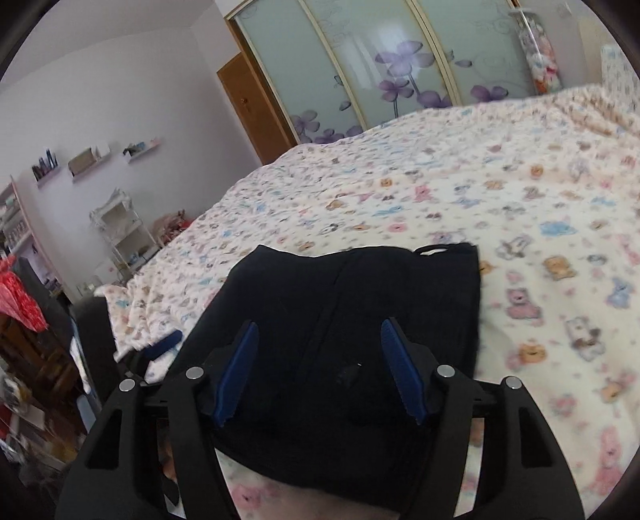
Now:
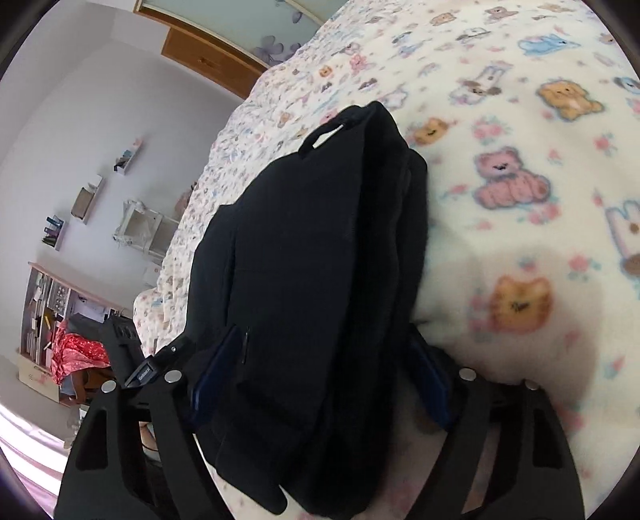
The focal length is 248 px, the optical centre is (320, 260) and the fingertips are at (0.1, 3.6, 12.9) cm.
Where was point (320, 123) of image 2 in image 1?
[390, 229]
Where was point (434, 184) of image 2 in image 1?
[483, 299]
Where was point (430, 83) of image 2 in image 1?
[482, 235]
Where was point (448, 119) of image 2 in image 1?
[492, 264]
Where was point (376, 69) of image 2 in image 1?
[440, 206]
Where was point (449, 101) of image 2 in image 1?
[494, 253]
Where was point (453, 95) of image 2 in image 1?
[496, 250]
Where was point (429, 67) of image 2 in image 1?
[482, 224]
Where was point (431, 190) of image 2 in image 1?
[481, 303]
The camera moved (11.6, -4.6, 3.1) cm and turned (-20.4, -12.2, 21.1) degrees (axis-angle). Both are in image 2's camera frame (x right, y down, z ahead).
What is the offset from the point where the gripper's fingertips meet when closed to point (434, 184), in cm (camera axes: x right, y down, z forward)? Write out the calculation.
Same point in image 1: (483, 299)
Lens distortion: too large to triangulate
Depth by eye ≈ 11.0 cm
Right of the camera ≈ 5.7 cm
Down from the camera ≈ -3.8 cm
Offset = (right, down, depth) - fingertips = (5.7, -3.8, 11.0) - (0.1, 3.6, 12.9) = (5.6, -7.4, -1.9) cm
Between the fingers? no
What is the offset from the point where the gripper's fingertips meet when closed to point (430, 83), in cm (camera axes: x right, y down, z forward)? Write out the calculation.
Same point in image 1: (482, 235)
Lens distortion: too large to triangulate
Depth by eye ≈ 13.5 cm
Right of the camera ≈ 8.2 cm
Down from the camera ≈ -13.3 cm
Offset = (right, down, depth) - fingertips = (8.2, -13.3, 13.5) - (0.1, 3.6, 12.9) = (8.1, -16.9, 0.6) cm
Between the fingers? no
